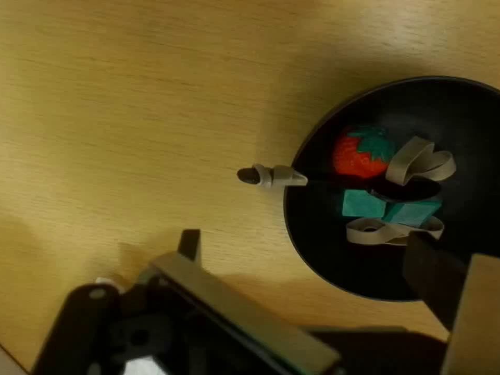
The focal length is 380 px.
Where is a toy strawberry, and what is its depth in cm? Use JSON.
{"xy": [363, 151], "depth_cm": 27.1}
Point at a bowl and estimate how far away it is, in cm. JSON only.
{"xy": [449, 110], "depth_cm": 27.9}
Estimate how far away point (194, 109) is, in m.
0.315
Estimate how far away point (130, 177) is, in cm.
35.1
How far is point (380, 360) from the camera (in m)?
0.084
